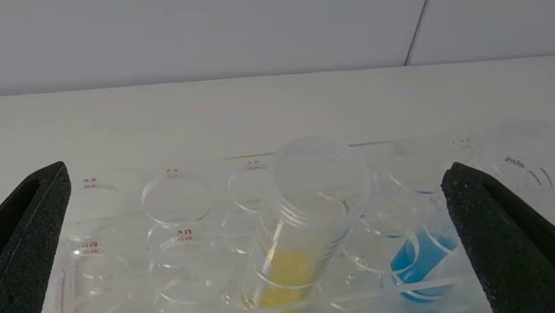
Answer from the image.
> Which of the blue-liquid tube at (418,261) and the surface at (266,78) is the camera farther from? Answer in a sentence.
Between the blue-liquid tube at (418,261) and the surface at (266,78), the more distant from the lens is the surface at (266,78).
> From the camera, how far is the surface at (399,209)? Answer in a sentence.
The distance from the camera to the surface at (399,209) is 28.7 cm.
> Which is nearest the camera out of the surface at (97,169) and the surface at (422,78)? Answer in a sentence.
Between the surface at (97,169) and the surface at (422,78), the lens is nearest to the surface at (97,169).
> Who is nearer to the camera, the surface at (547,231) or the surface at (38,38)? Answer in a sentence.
Between the surface at (547,231) and the surface at (38,38), the one closer to the camera is the surface at (547,231).
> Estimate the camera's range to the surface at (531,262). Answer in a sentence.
The distance between the lens and the surface at (531,262) is 8.9 cm.
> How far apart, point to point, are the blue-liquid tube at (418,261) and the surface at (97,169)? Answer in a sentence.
The distance of the blue-liquid tube at (418,261) from the surface at (97,169) is about 21.0 cm.
